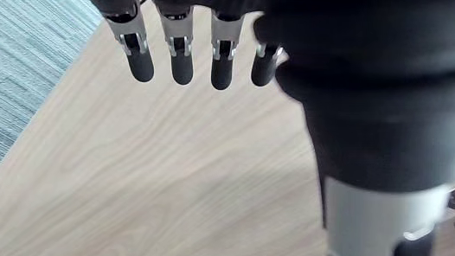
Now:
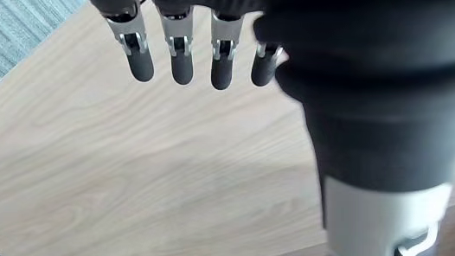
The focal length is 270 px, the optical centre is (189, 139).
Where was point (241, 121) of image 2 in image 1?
[275, 126]
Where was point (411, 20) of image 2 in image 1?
on the gripper
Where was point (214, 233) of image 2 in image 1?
[268, 252]
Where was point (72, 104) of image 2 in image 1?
[95, 142]
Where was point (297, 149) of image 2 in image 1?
hidden
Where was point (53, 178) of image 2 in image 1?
[89, 220]
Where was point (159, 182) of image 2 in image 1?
[198, 206]
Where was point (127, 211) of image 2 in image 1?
[170, 242]
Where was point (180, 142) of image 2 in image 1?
[212, 160]
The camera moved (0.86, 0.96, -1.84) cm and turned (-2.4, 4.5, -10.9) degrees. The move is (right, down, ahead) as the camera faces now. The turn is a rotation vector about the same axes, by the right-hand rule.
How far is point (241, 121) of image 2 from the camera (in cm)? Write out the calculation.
Same point in image 1: (275, 126)
Lens distortion: small
Without the rotation = (275, 126) rotated by (2.4, -4.5, 10.9) degrees = (254, 129)
Parallax in x = 254 - 241 = 13 px
Pixels from centre = 254 - 189 = 65 px
Depth = (focal length * move right - pixels from centre * move ahead) / parallax = (270 * 0.86 - 65 * (-1.84)) / 13 = (232.2 - (-119.6)) / 13 = 351.8 / 13 = 27.1 cm
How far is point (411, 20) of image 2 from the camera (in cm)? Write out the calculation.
Same point in image 1: it moves with the camera, so can't triangulate
Estimated depth ~ 4.2 cm
